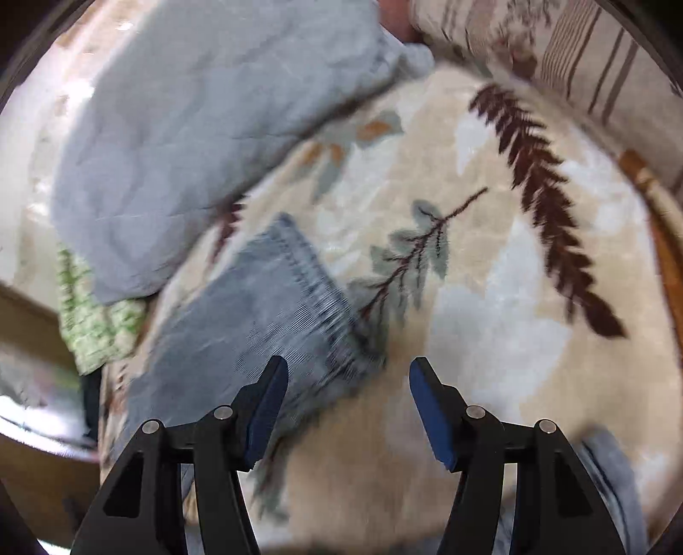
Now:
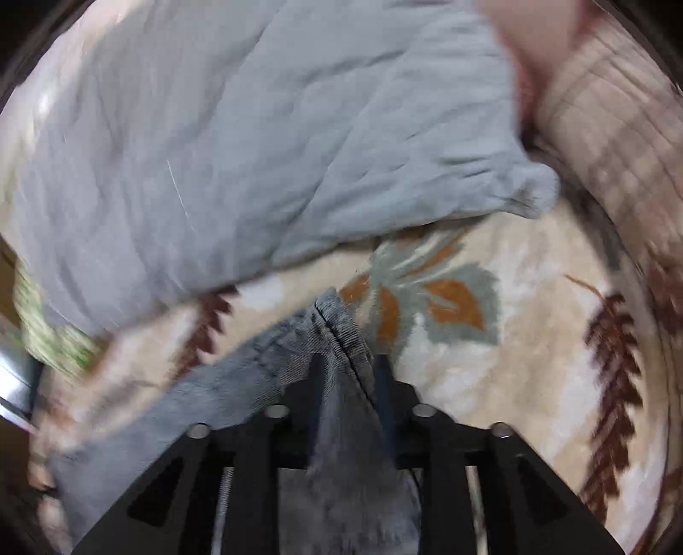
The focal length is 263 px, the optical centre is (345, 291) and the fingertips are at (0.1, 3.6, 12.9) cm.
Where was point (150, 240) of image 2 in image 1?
[181, 176]
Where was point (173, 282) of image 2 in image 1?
[202, 200]
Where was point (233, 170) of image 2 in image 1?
[223, 114]
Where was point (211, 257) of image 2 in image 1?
[224, 170]
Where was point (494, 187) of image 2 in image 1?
[378, 67]
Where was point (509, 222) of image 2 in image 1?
[404, 83]
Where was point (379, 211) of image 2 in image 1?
[311, 104]
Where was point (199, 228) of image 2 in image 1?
[212, 154]
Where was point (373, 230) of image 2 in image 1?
[313, 115]
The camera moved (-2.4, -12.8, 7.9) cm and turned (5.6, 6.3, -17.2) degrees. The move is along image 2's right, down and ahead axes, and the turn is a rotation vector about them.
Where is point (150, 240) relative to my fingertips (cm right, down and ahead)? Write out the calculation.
In image 1: (181, 176)
Lens distortion: too large to triangulate
Depth ≈ 16.1 cm
Right of the camera ≈ -15.2 cm
Down from the camera ≈ -4.0 cm
From the fingertips = (right, down, depth) - fingertips = (-15.2, -4.0, 16.1) - (0.1, 3.6, 12.9) = (-15.3, -7.6, 3.2) cm
If I closed now, would that point be between the fingertips? no
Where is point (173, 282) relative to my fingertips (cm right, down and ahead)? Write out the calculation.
In image 1: (202, 200)
Lens distortion: too large to triangulate
Depth ≈ 18.7 cm
Right of the camera ≈ -14.5 cm
Down from the camera ≈ -0.7 cm
From the fingertips = (right, down, depth) - fingertips = (-14.5, -0.7, 18.7) - (0.1, 3.6, 12.9) = (-14.6, -4.3, 5.8) cm
If I closed now, would that point be between the fingertips? no
